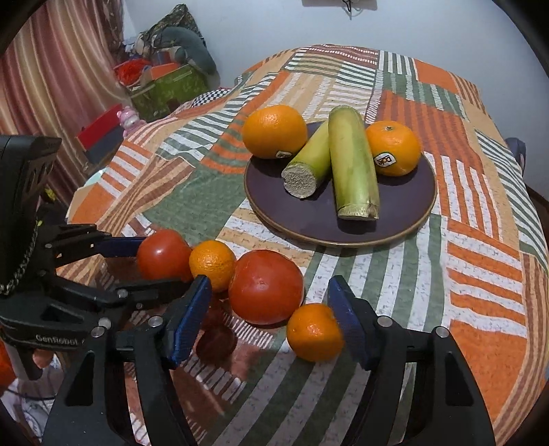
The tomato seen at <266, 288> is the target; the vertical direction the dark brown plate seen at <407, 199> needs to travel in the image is down.
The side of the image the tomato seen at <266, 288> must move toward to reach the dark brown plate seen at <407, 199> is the right.
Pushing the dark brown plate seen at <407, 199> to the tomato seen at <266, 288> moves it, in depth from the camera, closer
